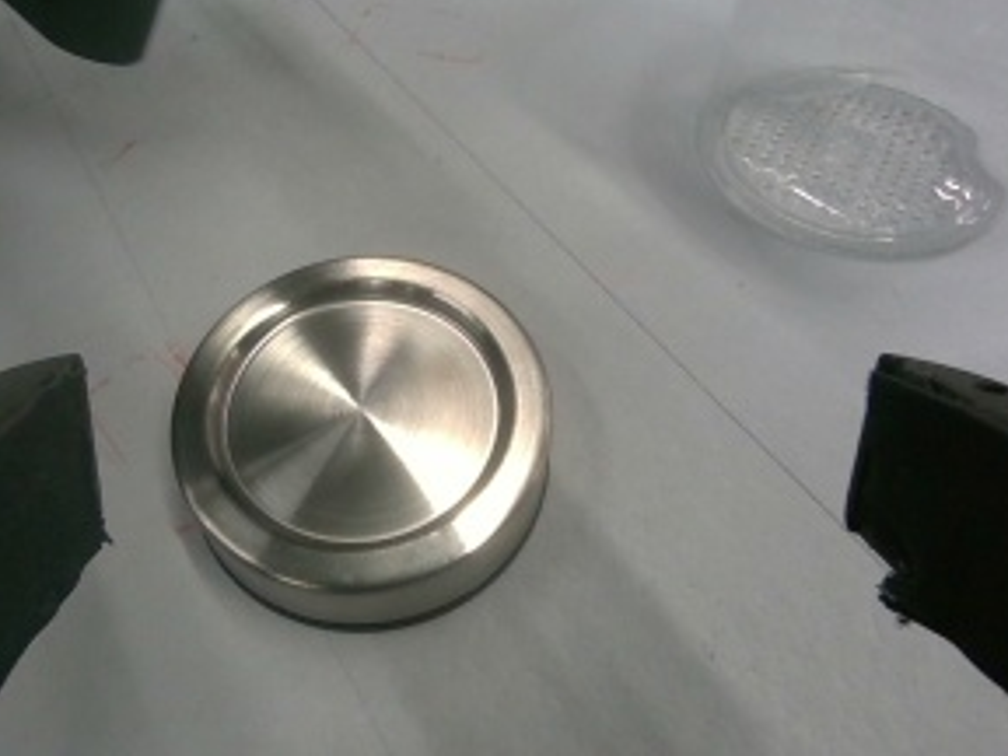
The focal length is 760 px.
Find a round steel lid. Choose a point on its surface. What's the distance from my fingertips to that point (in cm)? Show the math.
Where the fingertips would meet: at (460, 394), depth ≈ 11.2 cm
Round steel lid: at (358, 425), depth ≈ 14.1 cm
Forward = object depth − fingertip depth = 14.1 − 11.2 = 2.9 cm
Right of the fingertips ≈ -1.7 cm
Down from the fingertips ≈ 0.8 cm
Straight-line distance = √(forward² + right² + down²) = √(2.9² + (-1.7)² + 0.8²) = 3.5 cm
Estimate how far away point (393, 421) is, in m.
0.141
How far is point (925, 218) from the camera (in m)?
0.181
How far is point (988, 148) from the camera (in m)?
0.191
